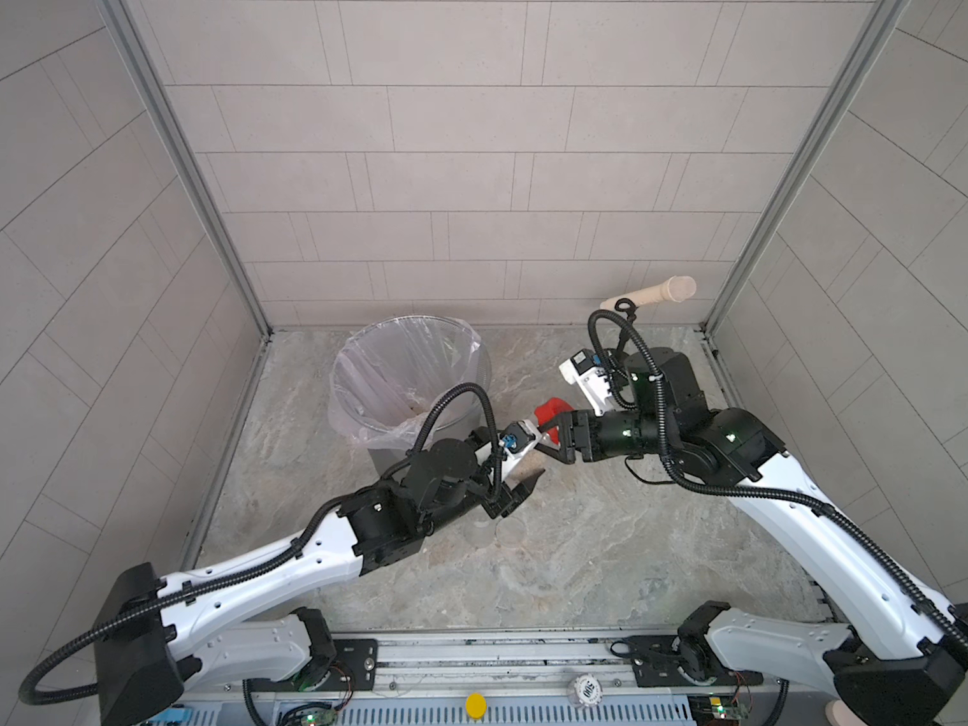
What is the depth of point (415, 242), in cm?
107.4
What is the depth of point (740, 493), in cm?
46.1
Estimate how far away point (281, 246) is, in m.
1.071
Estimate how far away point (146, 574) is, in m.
0.422
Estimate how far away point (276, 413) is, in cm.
105.2
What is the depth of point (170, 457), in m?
0.885
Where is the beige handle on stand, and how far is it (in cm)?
(676, 289), 87.0 cm
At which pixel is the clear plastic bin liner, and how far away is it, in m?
(386, 375), 0.889 m
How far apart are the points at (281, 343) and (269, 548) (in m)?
0.813
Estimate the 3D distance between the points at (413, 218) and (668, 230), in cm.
56.8
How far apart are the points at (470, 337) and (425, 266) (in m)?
0.369
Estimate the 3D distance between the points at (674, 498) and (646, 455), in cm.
43.8
